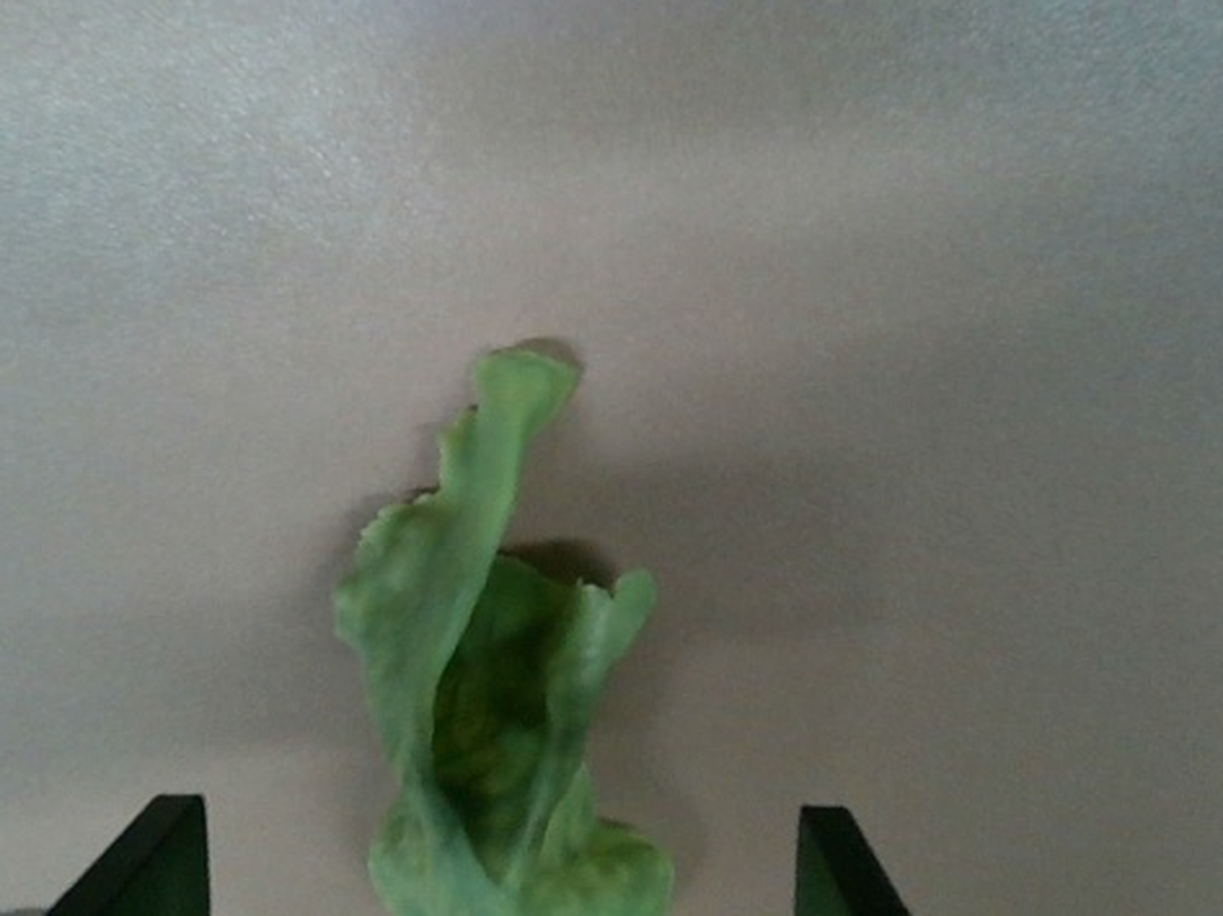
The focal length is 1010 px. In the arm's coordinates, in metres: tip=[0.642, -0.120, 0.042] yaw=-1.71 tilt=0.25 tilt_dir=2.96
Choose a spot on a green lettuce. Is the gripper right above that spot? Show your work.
Green lettuce: pixel (497, 865)
Going straight down, the gripper lands at: (508, 801)
Offset right in the image ~ -0.002 m
Offset up in the image ~ -0.009 m
Image right, in the arm's axes = (cos(yaw), sin(yaw)) = (cos(-1.71), sin(-1.71)) = (-0.139, -0.990)
Image up, in the arm's axes = (-sin(yaw), cos(yaw)) = (0.990, -0.139)
Move = offset right * image right + offset up * image up = -0.002 * (-0.139, -0.990) + (-0.009) * (0.990, -0.139) = (-0.009, 0.003) m
Target = tip + move = (0.642, -0.120) + (-0.009, 0.003) = (0.633, -0.117) m
Distance to move = sqrt((-0.009)**2 + 0.003**2) = 0.009 m
Lined up (within 0.02 m)? 0.009 < 0.02, so yes
